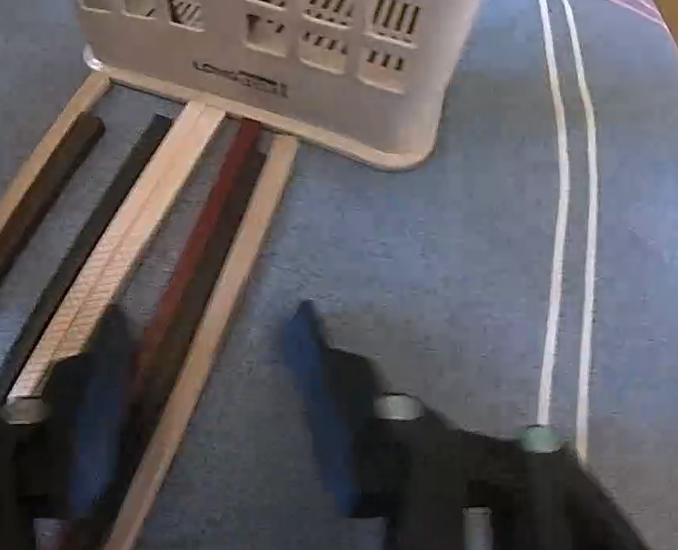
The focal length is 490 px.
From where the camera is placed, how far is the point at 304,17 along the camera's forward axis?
119 millimetres

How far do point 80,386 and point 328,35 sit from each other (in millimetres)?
106

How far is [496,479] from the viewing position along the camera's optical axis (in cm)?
7.7

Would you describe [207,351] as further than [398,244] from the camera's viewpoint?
No

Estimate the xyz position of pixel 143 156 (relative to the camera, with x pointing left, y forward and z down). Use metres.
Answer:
(0.059, 0.137, -0.036)

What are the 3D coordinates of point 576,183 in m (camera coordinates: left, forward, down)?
(-0.087, 0.160, -0.028)

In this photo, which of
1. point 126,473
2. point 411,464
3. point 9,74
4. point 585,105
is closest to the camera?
point 411,464

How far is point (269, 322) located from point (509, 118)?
0.11 meters

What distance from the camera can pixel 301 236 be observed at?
0.14m

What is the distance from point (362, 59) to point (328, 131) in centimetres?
2.9

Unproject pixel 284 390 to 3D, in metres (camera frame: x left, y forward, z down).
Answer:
(0.013, 0.120, 0.029)

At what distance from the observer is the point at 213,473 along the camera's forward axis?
0.11 m

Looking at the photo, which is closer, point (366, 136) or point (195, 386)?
point (195, 386)

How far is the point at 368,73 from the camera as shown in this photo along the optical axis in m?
0.13

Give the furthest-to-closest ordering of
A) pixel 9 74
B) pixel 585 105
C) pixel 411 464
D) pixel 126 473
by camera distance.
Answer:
1. pixel 585 105
2. pixel 9 74
3. pixel 126 473
4. pixel 411 464

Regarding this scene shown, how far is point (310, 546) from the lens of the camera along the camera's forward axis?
0.11 m

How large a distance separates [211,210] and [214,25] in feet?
0.18

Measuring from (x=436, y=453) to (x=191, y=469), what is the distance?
0.06 meters

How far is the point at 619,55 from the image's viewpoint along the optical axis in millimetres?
191

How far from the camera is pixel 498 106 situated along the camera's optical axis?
169mm

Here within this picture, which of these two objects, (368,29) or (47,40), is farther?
(47,40)

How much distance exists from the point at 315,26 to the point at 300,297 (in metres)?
0.07

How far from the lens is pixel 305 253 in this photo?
0.444 feet
